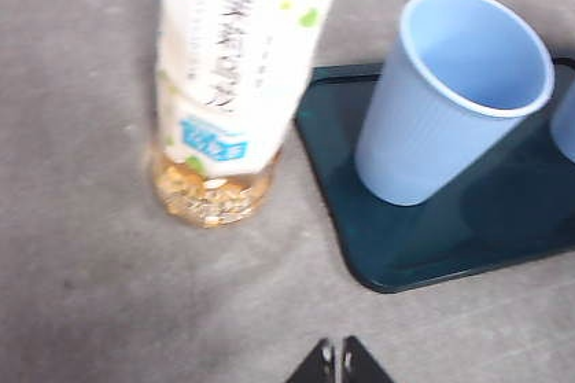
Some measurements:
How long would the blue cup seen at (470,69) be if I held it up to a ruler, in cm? 11.9 centimetres
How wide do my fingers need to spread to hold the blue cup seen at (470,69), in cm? 7.6 centimetres
